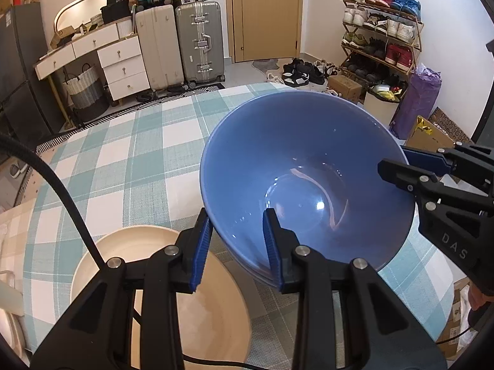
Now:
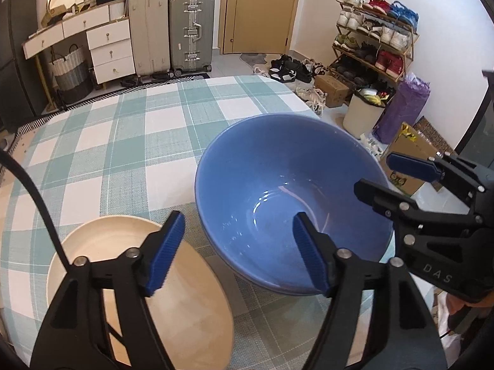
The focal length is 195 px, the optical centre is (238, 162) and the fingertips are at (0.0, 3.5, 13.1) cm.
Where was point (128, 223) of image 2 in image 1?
[149, 230]
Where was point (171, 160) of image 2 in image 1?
[189, 172]
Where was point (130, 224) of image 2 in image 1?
[151, 231]
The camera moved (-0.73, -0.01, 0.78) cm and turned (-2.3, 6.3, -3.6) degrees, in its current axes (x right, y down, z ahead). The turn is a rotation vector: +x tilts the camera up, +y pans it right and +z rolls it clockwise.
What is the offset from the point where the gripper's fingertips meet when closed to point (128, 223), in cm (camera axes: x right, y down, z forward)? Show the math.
Same point in image 1: (149, 230)
Lens distortion: too large to triangulate
Estimated depth: about 16.3 cm
Right of the camera: about -10.9 cm
Down from the camera: about 6.0 cm
Offset = (right, down, depth) - fingertips = (-10.9, 6.0, 16.3) - (0.0, 3.5, 13.1) = (-10.9, 2.5, 3.2) cm
If I closed now, would that point be between the fingertips? no
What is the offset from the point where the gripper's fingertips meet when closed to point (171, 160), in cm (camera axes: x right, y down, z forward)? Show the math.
Same point in image 1: (189, 172)
Lens distortion: small
Without the rotation = (189, 172) rotated by (2.3, -6.3, 3.6) degrees = (165, 160)
Disparity in x = 165 - 171 = -6 px, too small to triangulate
Estimated depth: about 25.1 cm
Right of the camera: about -9.1 cm
Down from the camera: about -0.2 cm
Offset = (right, down, depth) - fingertips = (-9.1, -0.2, 25.1) - (0.0, 3.5, 13.1) = (-9.1, -3.7, 12.0) cm
If I closed now, would that point be between the fingertips? no
